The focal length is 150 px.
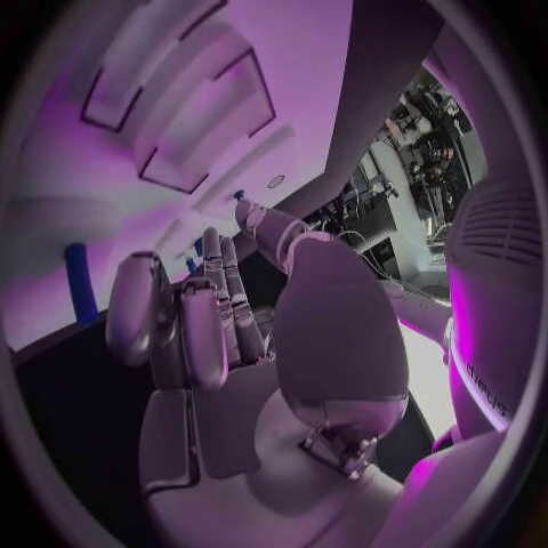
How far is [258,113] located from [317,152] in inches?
5.66

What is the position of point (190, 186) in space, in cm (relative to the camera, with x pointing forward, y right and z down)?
(8.5, -5.1, -4.5)

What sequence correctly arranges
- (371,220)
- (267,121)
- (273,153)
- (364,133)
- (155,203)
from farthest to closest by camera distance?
(371,220) > (364,133) > (273,153) > (155,203) > (267,121)

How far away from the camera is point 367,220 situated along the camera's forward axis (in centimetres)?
138.0

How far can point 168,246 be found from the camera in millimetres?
168

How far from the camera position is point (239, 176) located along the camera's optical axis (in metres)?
0.13

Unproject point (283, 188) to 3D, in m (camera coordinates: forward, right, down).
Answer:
(0.225, 0.022, -0.106)

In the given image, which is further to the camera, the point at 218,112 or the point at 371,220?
the point at 371,220

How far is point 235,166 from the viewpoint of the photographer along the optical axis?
0.385ft

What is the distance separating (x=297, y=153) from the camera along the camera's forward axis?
154mm

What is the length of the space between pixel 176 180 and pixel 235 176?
6.5 cm

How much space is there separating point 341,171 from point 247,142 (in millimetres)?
311

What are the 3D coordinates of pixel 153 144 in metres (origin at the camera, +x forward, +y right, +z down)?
(0.049, -0.053, -0.047)

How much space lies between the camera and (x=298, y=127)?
114mm

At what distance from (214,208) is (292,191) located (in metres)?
0.16

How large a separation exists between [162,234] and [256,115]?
0.14 m

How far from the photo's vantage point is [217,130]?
0.06 metres

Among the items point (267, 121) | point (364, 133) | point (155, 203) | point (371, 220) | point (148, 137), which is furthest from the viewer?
point (371, 220)

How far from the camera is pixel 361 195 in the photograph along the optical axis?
1395 millimetres

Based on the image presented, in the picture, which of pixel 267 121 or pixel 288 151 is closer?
pixel 267 121

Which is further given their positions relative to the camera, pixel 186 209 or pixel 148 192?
pixel 186 209

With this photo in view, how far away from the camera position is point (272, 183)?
7.15 inches

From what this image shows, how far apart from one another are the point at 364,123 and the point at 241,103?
0.670 feet
